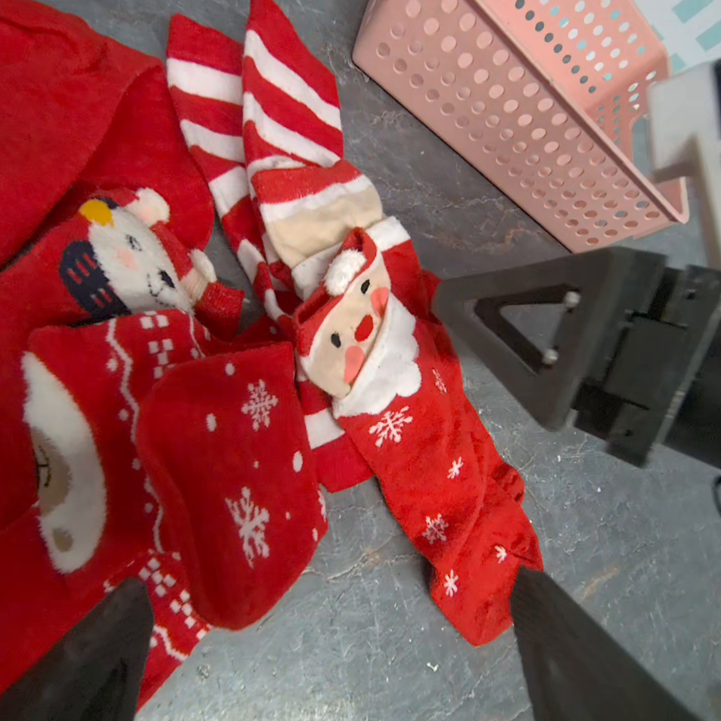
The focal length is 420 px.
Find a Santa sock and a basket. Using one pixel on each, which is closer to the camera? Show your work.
Santa sock: at (375, 354), depth ≈ 21.0 cm
Basket: at (525, 80), depth ≈ 26.9 cm
Depths: 21.0 < 26.9
Closer: Santa sock
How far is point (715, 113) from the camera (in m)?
0.153
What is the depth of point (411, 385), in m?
0.222
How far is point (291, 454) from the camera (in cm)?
16.7
